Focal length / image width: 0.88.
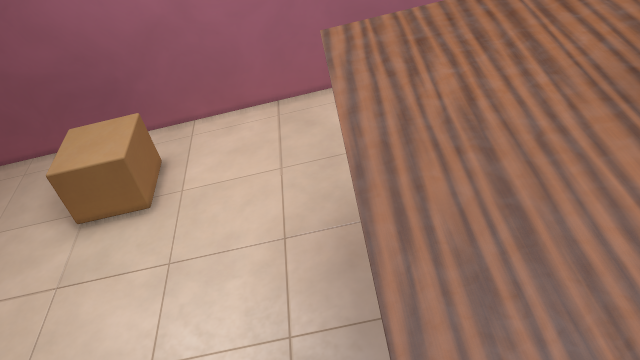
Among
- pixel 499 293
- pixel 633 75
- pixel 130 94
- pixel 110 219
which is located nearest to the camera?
pixel 499 293

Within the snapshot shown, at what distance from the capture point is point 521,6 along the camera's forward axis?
1429mm

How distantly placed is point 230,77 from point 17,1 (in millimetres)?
997

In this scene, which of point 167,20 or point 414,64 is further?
point 167,20

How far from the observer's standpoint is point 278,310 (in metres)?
1.849

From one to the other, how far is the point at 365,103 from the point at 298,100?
1.708 meters

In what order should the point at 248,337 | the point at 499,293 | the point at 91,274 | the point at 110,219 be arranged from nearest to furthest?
the point at 499,293 < the point at 248,337 < the point at 91,274 < the point at 110,219

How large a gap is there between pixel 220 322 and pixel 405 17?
1114 mm

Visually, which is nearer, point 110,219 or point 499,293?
point 499,293

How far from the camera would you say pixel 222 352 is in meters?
1.766

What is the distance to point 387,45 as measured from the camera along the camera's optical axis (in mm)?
1420

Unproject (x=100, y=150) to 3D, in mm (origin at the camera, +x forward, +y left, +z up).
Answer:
(2360, 913, 123)

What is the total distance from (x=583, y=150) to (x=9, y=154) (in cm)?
292.9

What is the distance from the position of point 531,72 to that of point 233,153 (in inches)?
66.69

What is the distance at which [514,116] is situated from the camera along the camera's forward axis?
1.073m

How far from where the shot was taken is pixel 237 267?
204.7 cm

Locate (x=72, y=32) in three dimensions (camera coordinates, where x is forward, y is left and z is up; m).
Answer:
(2.643, 1.153, 0.687)

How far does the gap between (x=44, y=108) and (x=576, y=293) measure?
2.782 meters

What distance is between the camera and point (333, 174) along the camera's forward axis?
2355 mm

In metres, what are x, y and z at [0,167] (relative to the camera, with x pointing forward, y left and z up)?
(3.035, 1.709, 0.067)

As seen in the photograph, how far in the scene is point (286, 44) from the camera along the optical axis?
2767 mm

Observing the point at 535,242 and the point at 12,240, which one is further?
the point at 12,240

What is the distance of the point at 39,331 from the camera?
201.1cm
